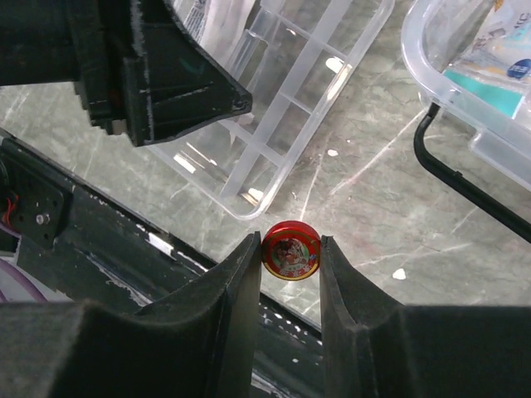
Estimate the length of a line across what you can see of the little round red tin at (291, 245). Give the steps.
Real span ≈ 2.6 cm
Opposite edges: (291, 220), (291, 280)
Span in the image = 280 - 220 = 60 px
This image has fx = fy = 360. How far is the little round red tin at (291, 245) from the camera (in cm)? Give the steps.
Depth = focal length * real span / span in the image = 360 * 2.6 / 60 = 15.6 cm
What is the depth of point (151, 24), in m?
0.174
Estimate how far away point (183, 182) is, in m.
0.330
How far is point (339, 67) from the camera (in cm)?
27.4
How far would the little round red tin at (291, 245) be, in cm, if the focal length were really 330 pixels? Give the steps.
Depth = focal length * real span / span in the image = 330 * 2.6 / 60 = 14.3 cm
